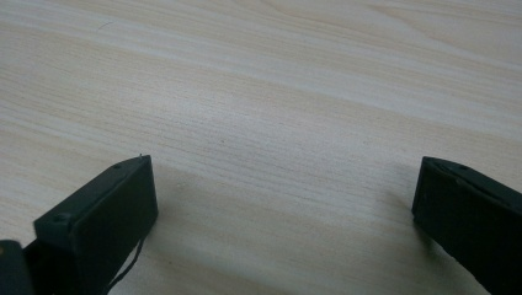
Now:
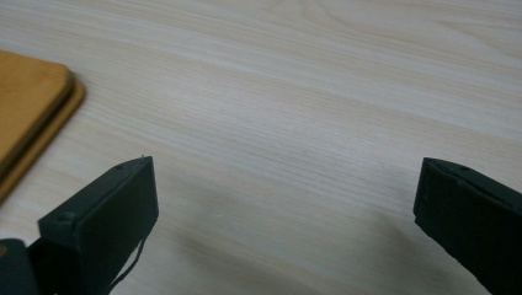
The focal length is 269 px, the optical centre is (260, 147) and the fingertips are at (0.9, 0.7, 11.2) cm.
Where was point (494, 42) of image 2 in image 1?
[420, 26]
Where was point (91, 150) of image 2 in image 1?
out of view
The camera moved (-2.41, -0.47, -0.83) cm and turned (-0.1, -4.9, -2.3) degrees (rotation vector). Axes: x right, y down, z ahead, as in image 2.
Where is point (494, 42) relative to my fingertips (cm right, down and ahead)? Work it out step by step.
In image 1: (420, 26)
Lens distortion: small
Without the rotation = (420, 26) rotated by (0.1, 4.9, 2.3) degrees = (458, 26)
Parallax in x = 458 - 494 = -36 px
Pixels from centre = 458 - 260 = 198 px
Depth = (focal length * move right - pixels from centre * move ahead) / parallax = (269 * (-2.41) - 198 * (-0.83)) / (-36) = (-648.29 - (-164.34)) / (-36) = -483.95 / (-36) = 13.4 cm
Right of the camera ≈ 11.8 cm
Down from the camera ≈ -5.3 cm
From the fingertips = (right, down, depth) - fingertips = (11.8, -5.3, 13.4) - (0.9, 0.7, 11.2) = (10.9, -6.0, 2.2) cm
Would the fingertips close on that exact spot? no
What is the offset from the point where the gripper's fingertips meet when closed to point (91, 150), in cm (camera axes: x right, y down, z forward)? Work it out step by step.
In image 1: out of view, so can't triangulate
Depth by eye ≈ 12.6 cm
Right of the camera = (x - centre x) * depth / focal length = (91 - 260) * 12.6 / 269 = -7.9 cm
Down from the camera = (y - centre y) * depth / focal length = (150 - 147) * 12.6 / 269 = 0.1 cm
From the fingertips = (right, down, depth) - fingertips = (-7.9, 0.1, 12.6) - (0.9, 0.7, 11.2) = (-8.8, -0.6, 1.4) cm
Would the fingertips close on that exact spot? no
